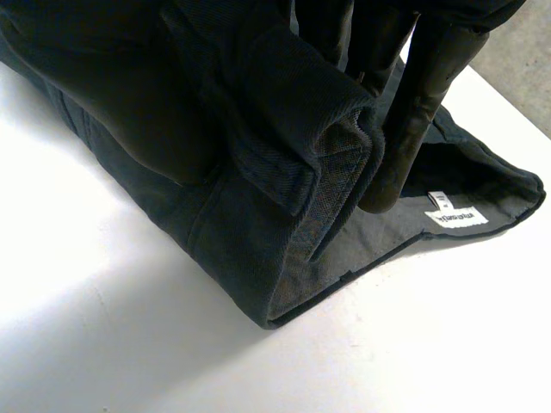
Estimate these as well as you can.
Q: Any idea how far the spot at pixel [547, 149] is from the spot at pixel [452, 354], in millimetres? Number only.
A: 481
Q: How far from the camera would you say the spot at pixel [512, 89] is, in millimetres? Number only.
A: 590
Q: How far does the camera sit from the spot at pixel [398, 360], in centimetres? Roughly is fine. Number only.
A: 17
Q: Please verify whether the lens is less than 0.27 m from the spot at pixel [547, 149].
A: no
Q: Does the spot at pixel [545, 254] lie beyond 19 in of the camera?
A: no
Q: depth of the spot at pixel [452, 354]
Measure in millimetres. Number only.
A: 189
